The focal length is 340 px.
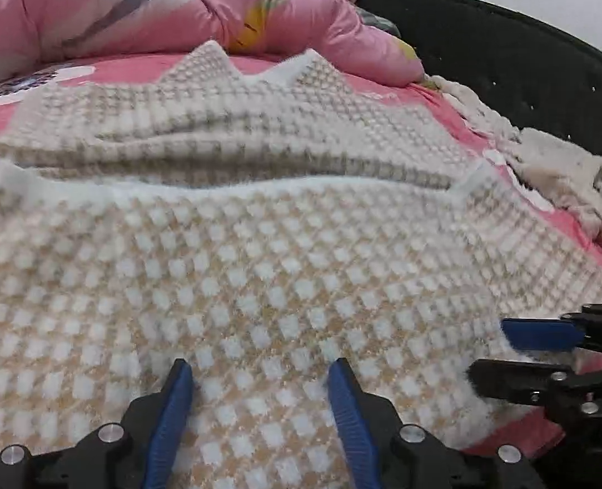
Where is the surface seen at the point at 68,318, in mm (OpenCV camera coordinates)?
(-87, 26, 106)

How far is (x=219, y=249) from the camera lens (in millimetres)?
144

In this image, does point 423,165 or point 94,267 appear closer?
point 94,267

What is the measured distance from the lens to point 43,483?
4.7 cm

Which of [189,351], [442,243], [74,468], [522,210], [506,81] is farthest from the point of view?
[506,81]

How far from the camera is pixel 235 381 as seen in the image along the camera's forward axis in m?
0.111

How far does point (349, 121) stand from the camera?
31.9cm

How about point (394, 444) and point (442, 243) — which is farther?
point (442, 243)

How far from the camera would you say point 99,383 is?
0.090 m

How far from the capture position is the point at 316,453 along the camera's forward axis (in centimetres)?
9.8

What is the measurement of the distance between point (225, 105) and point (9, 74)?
0.580 m

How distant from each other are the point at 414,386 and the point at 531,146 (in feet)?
2.030

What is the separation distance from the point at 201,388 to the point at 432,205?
18.5 centimetres

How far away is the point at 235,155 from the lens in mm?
191

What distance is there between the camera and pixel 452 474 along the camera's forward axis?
0.202 ft

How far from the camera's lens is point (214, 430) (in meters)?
0.097

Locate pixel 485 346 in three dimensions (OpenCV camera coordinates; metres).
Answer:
(0.097, 0.048, 0.152)

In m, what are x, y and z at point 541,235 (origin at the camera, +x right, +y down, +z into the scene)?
(0.212, -0.015, 0.247)

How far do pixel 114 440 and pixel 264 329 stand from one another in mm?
73

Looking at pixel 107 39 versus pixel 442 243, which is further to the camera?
pixel 107 39

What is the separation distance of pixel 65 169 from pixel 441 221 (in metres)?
0.233

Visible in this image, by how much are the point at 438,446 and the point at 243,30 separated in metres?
0.777

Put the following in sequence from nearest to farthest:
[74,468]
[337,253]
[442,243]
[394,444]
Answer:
[74,468]
[394,444]
[337,253]
[442,243]
